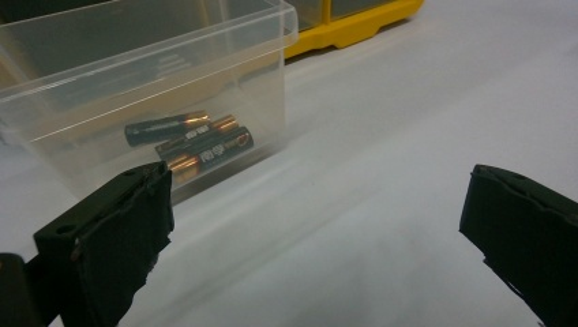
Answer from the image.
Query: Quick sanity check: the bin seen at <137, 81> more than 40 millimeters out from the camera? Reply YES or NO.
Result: YES
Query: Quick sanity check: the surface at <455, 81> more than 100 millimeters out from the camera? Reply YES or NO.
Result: YES
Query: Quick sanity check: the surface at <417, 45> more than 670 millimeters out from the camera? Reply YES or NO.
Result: NO
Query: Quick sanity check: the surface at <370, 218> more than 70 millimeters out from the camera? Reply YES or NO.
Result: YES
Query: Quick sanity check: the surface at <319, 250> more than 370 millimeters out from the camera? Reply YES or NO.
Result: NO
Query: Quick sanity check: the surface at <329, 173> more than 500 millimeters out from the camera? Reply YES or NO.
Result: NO
